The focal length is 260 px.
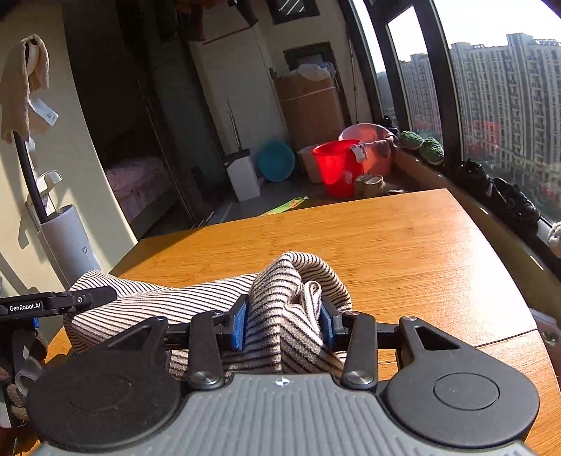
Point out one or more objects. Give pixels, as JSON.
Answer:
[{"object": "striped garment", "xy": [168, 301]}]

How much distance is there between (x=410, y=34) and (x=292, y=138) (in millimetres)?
1388

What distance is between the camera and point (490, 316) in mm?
152

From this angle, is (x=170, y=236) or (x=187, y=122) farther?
(x=187, y=122)

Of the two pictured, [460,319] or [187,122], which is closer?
[460,319]

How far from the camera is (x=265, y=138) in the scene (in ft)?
7.570

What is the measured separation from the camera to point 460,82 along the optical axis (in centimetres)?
79.6

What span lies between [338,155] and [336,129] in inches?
28.85

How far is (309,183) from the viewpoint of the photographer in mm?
2045

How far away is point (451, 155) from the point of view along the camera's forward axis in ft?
3.409

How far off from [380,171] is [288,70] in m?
1.311

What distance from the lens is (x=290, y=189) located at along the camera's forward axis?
2063 mm

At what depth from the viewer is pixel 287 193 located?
6.645 feet

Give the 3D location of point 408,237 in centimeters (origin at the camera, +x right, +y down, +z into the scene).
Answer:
(14.5, -0.3, 27.5)

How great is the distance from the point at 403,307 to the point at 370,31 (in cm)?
244.4

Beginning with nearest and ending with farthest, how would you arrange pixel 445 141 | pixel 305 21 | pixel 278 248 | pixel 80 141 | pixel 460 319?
pixel 460 319 → pixel 278 248 → pixel 80 141 → pixel 445 141 → pixel 305 21

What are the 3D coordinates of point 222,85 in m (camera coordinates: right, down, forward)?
(-0.557, -1.449, 2.102)

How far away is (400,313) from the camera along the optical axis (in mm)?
193
